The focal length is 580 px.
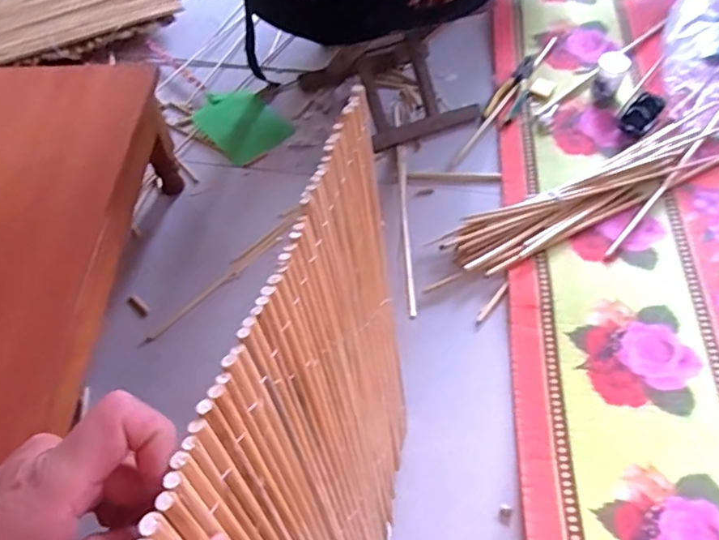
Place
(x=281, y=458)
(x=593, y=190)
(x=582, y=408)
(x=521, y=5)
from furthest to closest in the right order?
(x=521, y=5), (x=593, y=190), (x=582, y=408), (x=281, y=458)

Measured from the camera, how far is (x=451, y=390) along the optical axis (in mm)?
811

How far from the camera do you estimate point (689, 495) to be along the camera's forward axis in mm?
700

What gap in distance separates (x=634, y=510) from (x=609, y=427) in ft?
0.330

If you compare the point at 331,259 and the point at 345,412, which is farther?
the point at 345,412

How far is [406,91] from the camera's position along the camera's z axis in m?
1.146

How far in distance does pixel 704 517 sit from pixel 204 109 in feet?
3.432

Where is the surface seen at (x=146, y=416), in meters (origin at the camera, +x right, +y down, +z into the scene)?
(-0.084, 0.057, 0.232)

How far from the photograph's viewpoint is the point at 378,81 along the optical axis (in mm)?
1145

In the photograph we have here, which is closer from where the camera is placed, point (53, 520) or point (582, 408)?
point (53, 520)

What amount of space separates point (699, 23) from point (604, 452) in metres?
0.802

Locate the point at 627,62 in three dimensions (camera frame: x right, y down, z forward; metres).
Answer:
(0.493, -0.381, 1.064)

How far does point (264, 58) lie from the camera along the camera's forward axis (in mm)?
1270

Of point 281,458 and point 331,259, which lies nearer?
point 281,458

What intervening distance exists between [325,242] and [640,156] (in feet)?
2.601

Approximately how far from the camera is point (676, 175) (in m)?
0.966

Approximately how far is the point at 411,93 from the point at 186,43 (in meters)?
0.563

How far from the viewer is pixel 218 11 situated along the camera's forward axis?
1.328 meters

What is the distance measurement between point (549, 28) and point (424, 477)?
954 mm

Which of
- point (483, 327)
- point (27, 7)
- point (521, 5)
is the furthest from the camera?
point (27, 7)

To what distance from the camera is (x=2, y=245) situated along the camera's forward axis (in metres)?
0.681

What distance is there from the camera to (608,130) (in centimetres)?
106.1

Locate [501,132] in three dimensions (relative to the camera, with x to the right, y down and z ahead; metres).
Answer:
(0.260, -0.251, 1.060)
